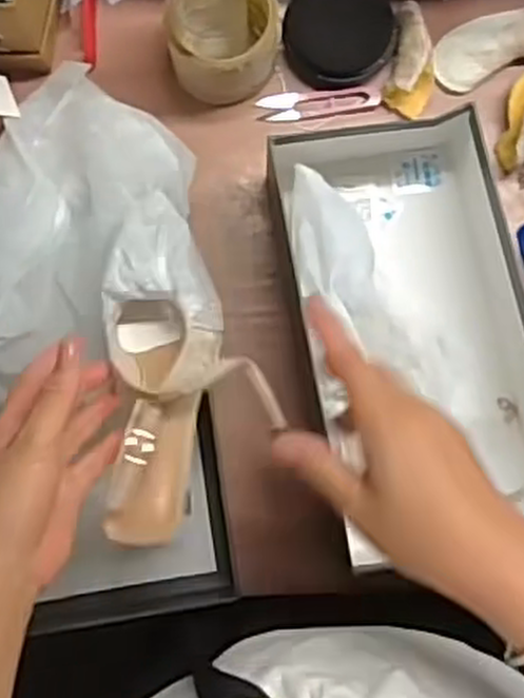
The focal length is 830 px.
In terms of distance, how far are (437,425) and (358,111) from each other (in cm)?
33.8

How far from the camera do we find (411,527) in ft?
1.332

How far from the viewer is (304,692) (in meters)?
0.437

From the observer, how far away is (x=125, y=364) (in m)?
0.587

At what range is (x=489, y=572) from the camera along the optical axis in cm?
39.6

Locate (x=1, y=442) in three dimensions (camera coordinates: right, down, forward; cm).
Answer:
(-13.8, 4.6, 45.8)

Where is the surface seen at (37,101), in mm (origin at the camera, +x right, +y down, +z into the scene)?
(-182, -200, 644)

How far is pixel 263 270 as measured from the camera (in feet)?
2.167

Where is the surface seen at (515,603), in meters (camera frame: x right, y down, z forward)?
(0.110, 0.106, 0.392)

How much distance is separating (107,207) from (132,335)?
97mm

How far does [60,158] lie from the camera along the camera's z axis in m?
0.623

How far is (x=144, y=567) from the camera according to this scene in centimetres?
62.9

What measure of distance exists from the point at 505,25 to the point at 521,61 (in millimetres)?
33

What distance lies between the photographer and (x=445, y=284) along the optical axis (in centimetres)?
65.6

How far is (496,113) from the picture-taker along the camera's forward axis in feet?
2.208

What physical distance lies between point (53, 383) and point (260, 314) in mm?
231
